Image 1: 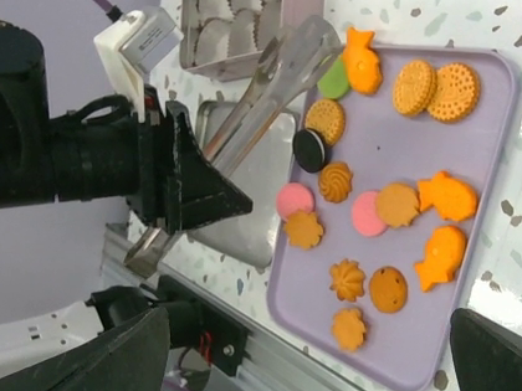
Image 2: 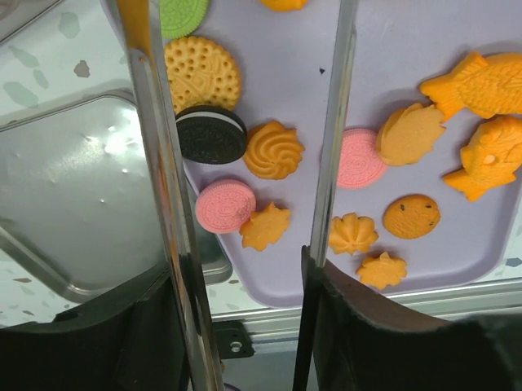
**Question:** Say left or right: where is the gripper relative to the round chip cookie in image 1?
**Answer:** Left.

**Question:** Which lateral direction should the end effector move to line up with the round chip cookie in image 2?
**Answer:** Right.

